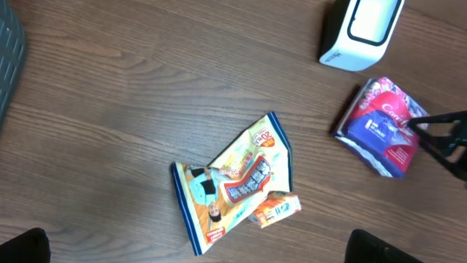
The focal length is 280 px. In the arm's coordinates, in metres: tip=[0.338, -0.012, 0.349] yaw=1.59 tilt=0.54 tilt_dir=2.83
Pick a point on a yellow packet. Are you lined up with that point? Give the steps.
Yellow packet: pixel (223, 188)
Going straight down, the gripper lands at: (148, 178)
Error right in the image ≈ 0.109 m
Error up in the image ≈ -0.012 m
Image right, in the arm's axes = (cos(yaw), sin(yaw)) = (cos(1.59), sin(1.59)) = (-0.019, 1.000)
Image up, in the arm's axes = (-sin(yaw), cos(yaw)) = (-1.000, -0.019)
Move = error right × image right + error up × image up = 0.109 × (-0.019, 1.000) + (-0.012) × (-1.000, -0.019) = (0.010, 0.109) m
New position = tip + move = (0.338, -0.012) + (0.010, 0.109) = (0.348, 0.097) m
Distance to move = √(0.010² + 0.109²) = 0.109 m
Lined up (within 0.02 m)? 0.109 ≥ 0.02, so no
